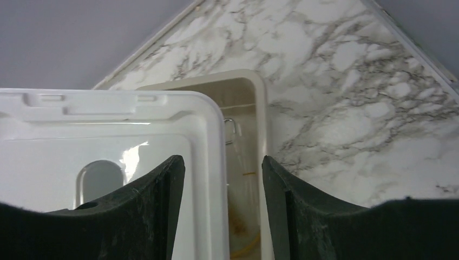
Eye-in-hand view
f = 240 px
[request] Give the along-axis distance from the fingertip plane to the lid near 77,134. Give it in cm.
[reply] The lid near 77,134: 4.0 centimeters.
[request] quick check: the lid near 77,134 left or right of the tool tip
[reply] Left, no doubt.
